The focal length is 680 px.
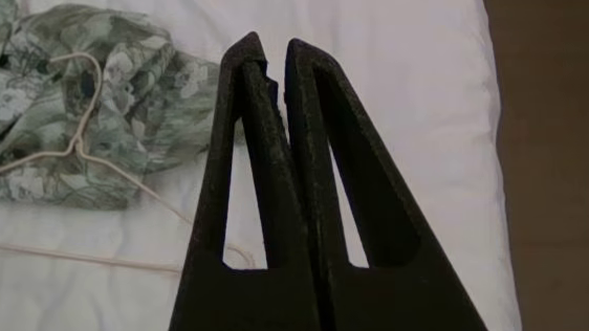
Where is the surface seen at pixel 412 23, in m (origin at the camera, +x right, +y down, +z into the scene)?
(0.136, -0.167, 0.792)

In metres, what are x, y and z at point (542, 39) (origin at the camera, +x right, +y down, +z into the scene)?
(0.517, -0.268, 1.448)

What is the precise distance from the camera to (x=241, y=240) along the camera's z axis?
667 mm

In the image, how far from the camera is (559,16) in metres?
1.472

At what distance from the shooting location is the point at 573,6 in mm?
1480

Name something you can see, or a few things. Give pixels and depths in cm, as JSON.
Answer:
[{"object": "shirt", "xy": [18, 95], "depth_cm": 71.7}]

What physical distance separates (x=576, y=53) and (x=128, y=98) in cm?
105.9

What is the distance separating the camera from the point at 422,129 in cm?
73.1

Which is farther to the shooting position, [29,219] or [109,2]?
[109,2]

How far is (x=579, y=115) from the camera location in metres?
1.371

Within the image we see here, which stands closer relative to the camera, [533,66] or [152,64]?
[152,64]

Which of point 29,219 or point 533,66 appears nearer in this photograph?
point 29,219

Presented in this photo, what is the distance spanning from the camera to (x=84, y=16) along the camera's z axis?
72.8cm

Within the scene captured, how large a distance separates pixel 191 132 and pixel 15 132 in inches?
7.47

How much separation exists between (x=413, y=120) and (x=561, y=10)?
91.0 centimetres

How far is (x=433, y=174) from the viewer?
0.706 metres

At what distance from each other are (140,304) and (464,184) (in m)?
0.344

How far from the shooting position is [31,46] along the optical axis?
744 mm
